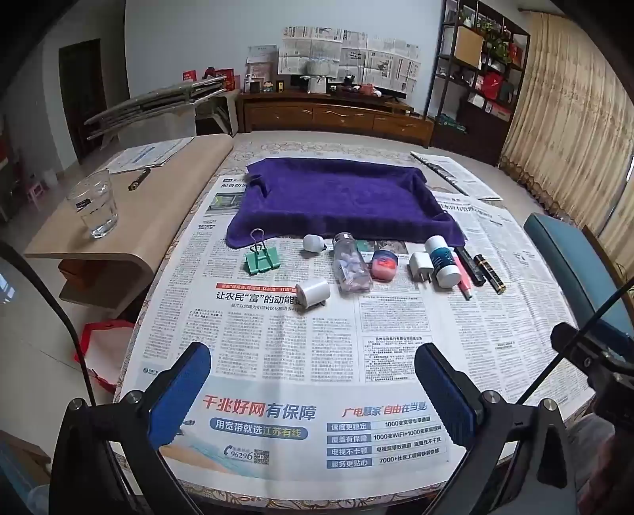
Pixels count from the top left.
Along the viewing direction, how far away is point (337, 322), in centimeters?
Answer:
Estimated at 27.2 centimeters.
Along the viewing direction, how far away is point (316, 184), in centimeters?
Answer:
Estimated at 45.9 centimeters.
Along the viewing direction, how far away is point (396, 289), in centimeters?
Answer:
Estimated at 30.7 centimeters.
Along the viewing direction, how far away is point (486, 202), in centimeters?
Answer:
Estimated at 51.4 centimeters.
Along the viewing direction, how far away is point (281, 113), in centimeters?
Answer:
Estimated at 179.4 centimeters.
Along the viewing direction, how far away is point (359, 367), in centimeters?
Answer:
Estimated at 23.8 centimeters.
